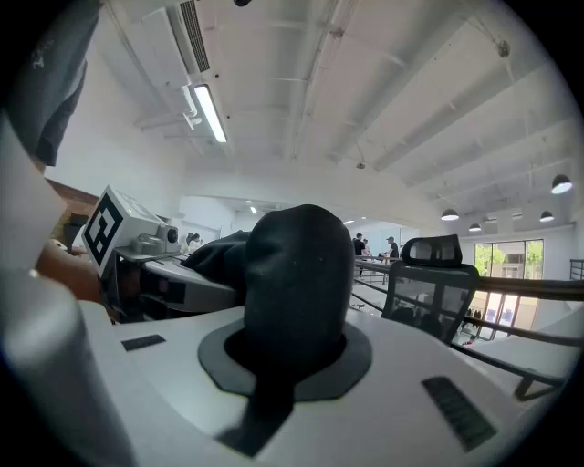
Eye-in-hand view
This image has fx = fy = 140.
Point [239, 134] is at a depth of 2.6 m.
Of the two, point [277, 107] and the bag located at [297, 273], the farther is point [277, 107].
The distance of point [228, 172] from the bag located at [297, 273] is about 3.9 m.
